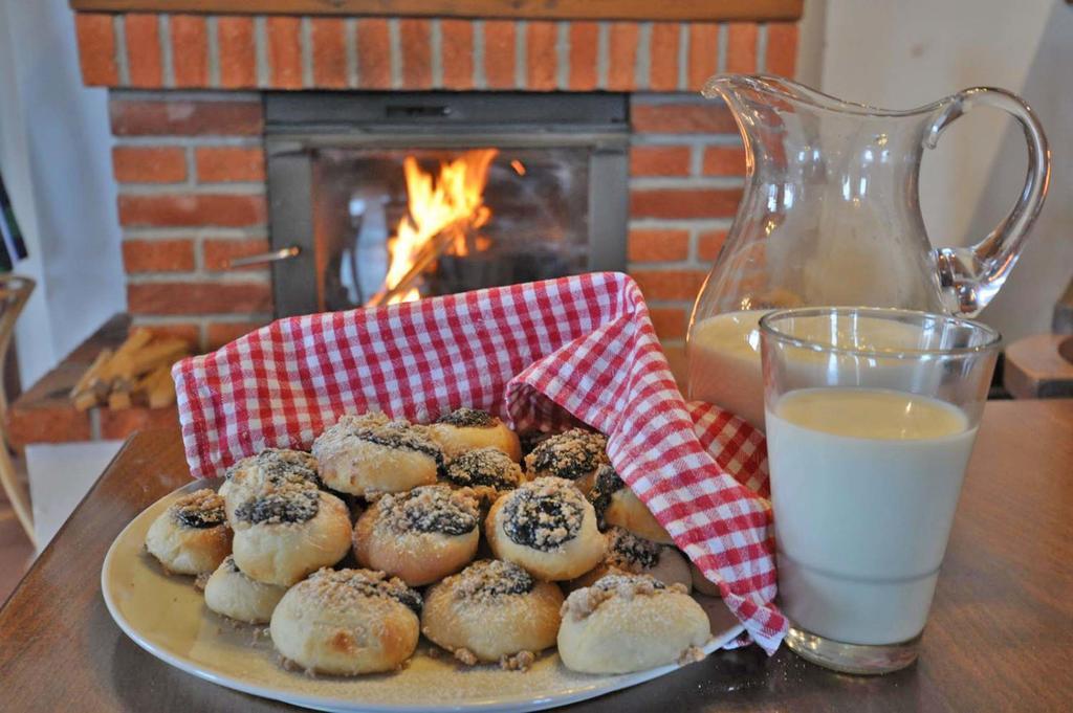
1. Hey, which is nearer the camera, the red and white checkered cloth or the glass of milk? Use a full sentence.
Checking the red and white checkered cloth against the glass of milk, the one with less depth is the glass of milk.
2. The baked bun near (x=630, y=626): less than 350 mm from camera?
No
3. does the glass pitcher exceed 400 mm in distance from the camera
Yes
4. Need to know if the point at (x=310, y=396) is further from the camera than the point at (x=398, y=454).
Yes
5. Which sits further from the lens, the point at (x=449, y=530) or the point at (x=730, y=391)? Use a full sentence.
Between the point at (x=730, y=391) and the point at (x=449, y=530), the object deeper in the scene is the point at (x=730, y=391).
